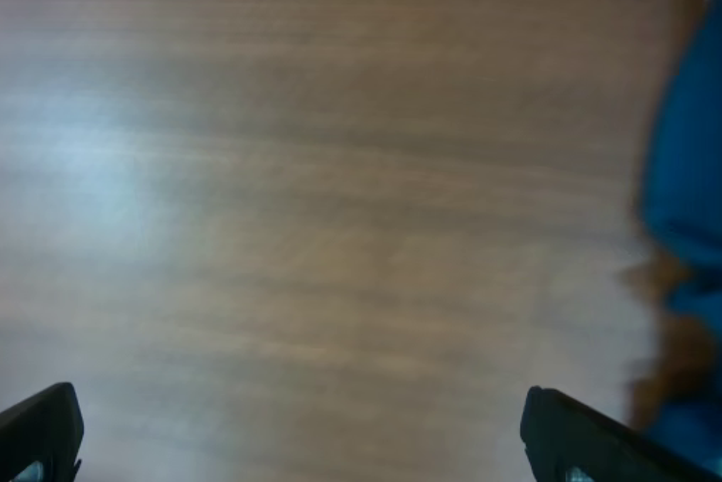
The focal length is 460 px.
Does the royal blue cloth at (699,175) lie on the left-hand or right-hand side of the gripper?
right

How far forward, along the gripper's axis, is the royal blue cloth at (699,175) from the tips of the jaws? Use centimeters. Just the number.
18.6

